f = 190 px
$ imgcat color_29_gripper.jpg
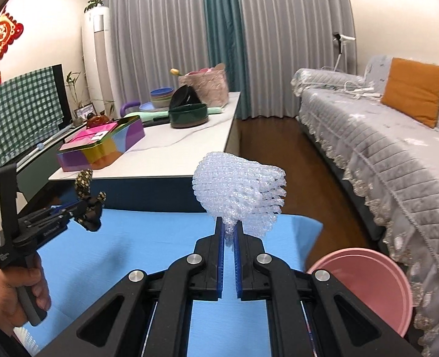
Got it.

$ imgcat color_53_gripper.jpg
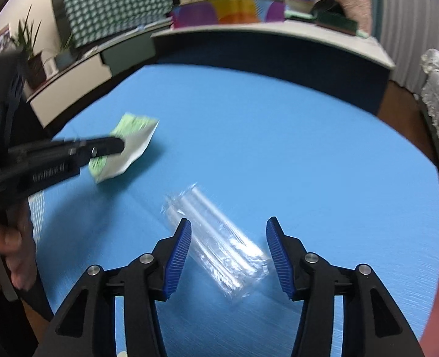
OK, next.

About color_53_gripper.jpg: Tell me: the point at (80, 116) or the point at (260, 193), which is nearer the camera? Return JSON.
{"result": "point at (260, 193)"}
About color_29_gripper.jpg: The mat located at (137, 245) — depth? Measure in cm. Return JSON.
{"result_cm": 33.1}
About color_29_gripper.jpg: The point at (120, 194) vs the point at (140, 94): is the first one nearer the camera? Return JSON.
{"result": true}
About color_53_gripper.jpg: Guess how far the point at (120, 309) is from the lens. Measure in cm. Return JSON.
{"result_cm": 10.9}
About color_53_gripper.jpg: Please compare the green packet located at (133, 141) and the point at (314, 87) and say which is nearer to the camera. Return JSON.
{"result": "green packet located at (133, 141)"}
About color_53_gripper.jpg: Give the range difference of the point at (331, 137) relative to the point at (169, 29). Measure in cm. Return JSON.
{"result_cm": -21.7}
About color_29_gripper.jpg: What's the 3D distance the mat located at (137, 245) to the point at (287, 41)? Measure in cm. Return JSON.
{"result_cm": 217.6}
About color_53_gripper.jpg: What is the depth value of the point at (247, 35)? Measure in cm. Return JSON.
{"result_cm": 26.0}
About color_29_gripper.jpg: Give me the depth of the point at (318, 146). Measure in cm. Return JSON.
{"result_cm": 109.9}
